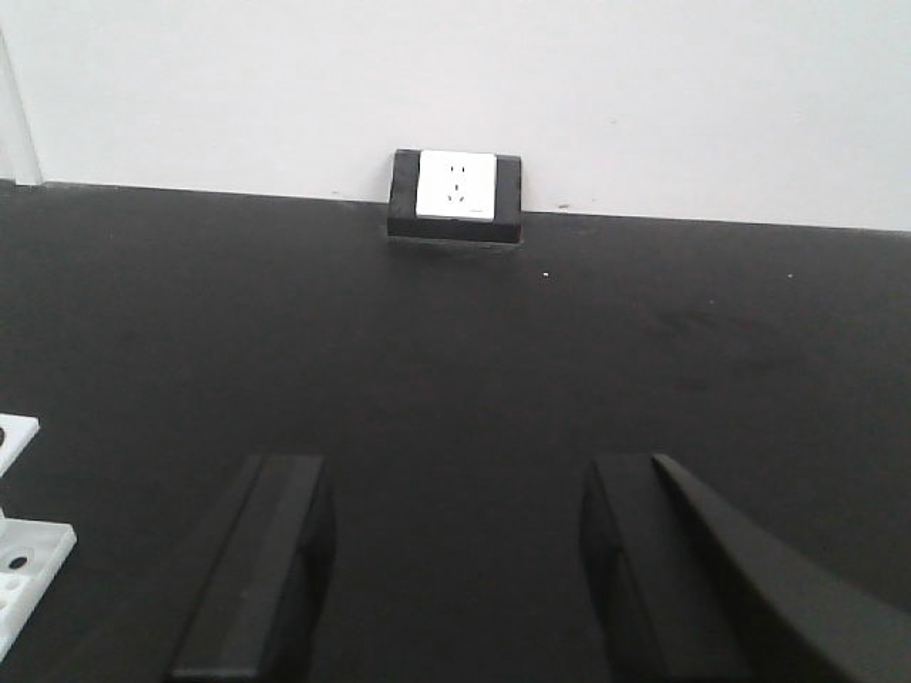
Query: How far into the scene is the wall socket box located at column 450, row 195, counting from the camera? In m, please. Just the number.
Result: 0.773
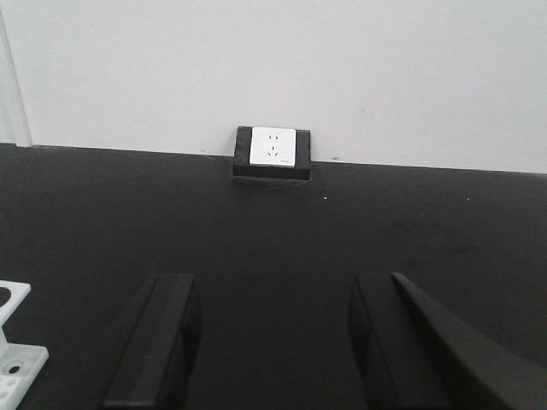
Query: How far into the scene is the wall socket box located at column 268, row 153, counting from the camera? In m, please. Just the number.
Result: 0.801
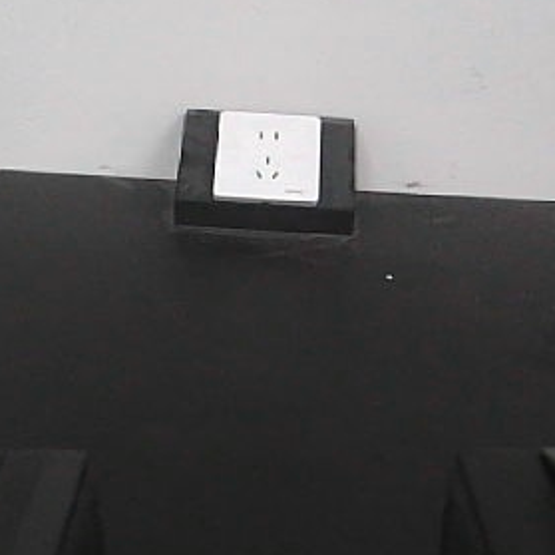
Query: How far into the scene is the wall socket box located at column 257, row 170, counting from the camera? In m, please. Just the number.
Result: 0.802
